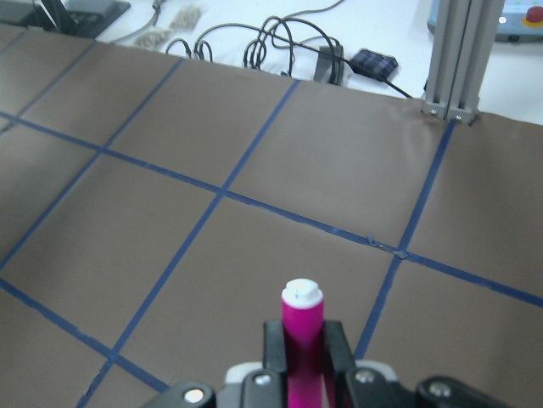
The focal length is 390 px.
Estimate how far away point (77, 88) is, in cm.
75.4
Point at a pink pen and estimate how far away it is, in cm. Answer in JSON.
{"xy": [302, 297], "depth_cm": 13.6}
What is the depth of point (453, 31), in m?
0.445
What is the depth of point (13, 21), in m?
0.990
